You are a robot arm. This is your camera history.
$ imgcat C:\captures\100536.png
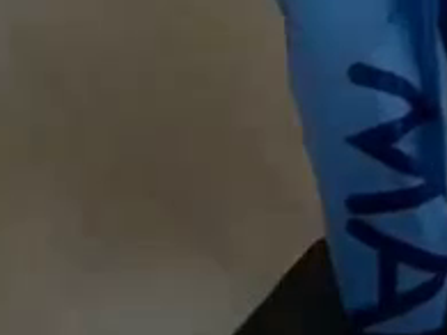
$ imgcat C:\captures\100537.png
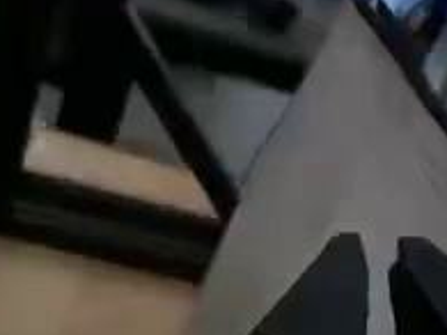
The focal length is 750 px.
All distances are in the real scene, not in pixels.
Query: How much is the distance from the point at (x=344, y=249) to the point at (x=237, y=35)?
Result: Close to 81.3 cm.
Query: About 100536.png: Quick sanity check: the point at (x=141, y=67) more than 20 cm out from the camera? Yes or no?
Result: no
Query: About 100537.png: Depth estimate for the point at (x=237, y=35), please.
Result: 89.3 cm, roughly.
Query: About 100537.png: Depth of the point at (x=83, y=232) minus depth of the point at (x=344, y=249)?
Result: The point at (x=83, y=232) is 47.0 cm farther back.
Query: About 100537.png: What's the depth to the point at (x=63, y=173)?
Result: I'd say 64.1 cm.
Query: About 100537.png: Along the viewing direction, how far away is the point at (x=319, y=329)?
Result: Close to 7.4 cm.
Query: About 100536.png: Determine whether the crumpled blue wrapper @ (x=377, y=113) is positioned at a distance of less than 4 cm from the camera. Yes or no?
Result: no
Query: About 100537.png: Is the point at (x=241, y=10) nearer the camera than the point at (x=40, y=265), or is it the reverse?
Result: Pretty sure it's the point at (x=40, y=265).
